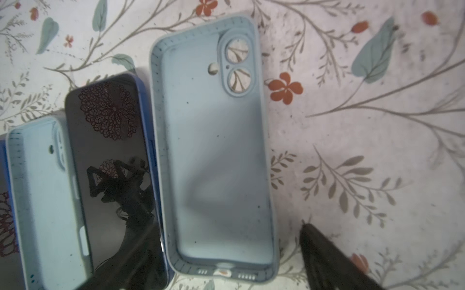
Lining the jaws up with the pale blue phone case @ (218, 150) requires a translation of 0.7 cm left and 3.2 cm up.
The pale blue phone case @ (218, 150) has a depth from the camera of 11.0 cm.
